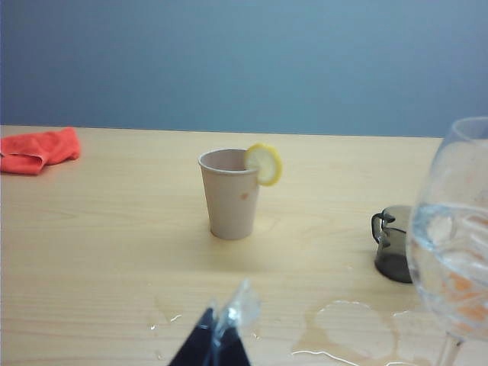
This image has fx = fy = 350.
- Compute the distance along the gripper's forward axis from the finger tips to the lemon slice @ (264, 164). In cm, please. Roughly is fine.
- 27 cm ahead.
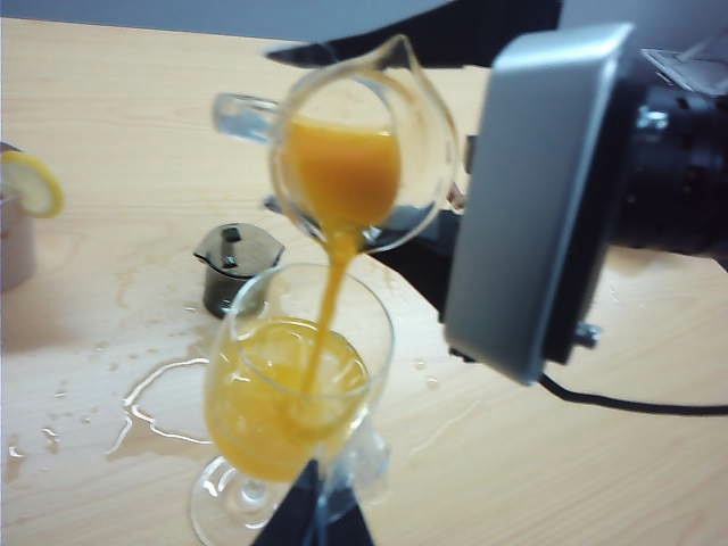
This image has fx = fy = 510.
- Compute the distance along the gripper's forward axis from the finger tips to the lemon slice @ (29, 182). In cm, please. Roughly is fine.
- 25 cm ahead.
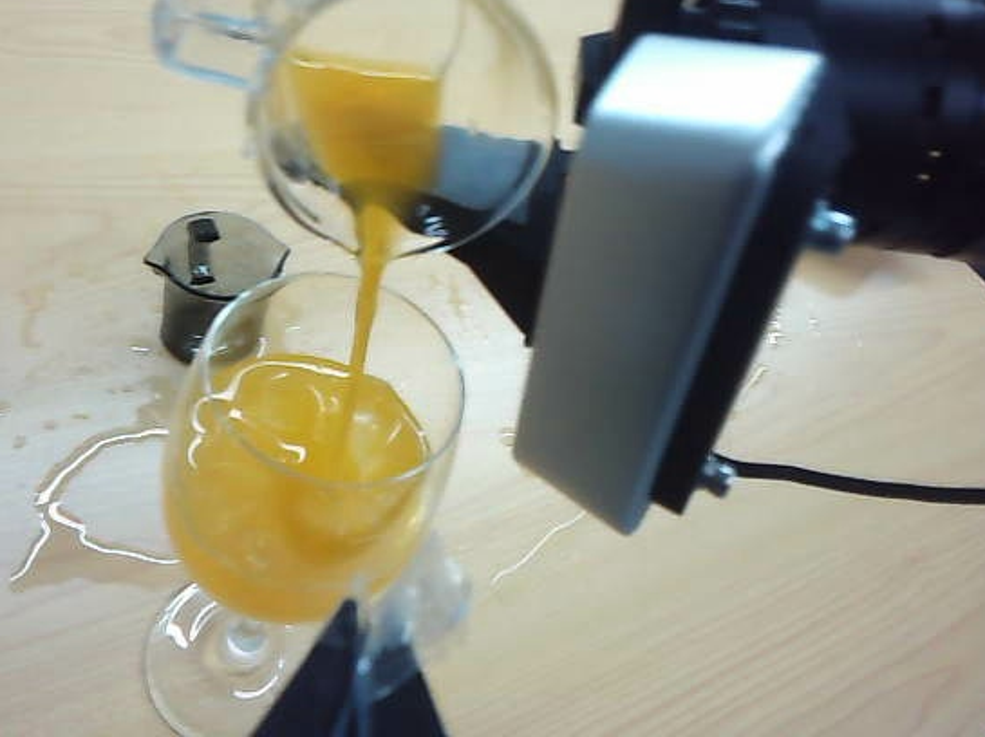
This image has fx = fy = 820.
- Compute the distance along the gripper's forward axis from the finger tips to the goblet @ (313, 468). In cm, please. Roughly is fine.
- 11 cm ahead.
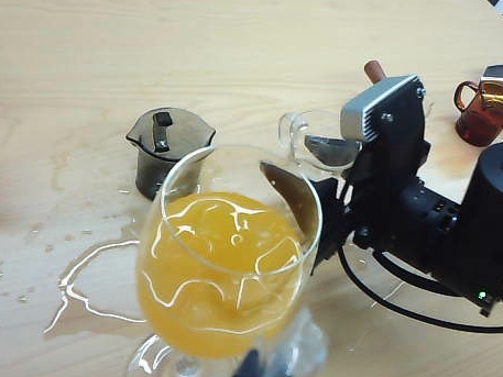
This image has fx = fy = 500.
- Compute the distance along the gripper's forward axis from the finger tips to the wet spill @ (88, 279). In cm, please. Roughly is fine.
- 21 cm ahead.
